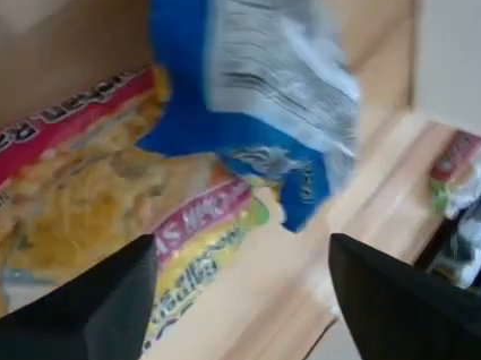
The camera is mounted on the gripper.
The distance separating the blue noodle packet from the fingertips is 44 mm.
